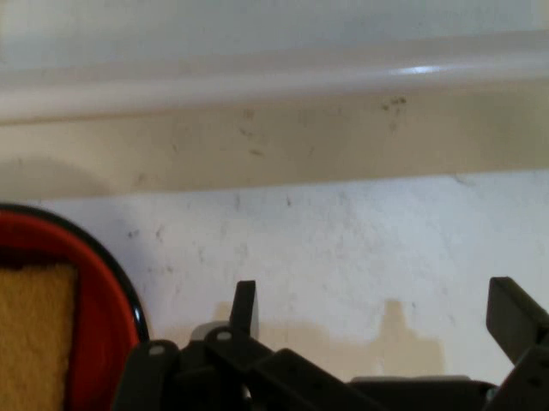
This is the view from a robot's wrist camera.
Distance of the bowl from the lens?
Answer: 30.0 centimetres
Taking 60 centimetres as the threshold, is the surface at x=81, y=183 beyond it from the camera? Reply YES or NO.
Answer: NO
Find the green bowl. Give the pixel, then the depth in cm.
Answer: can't see any green bowl
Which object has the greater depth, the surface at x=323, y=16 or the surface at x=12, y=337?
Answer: the surface at x=323, y=16
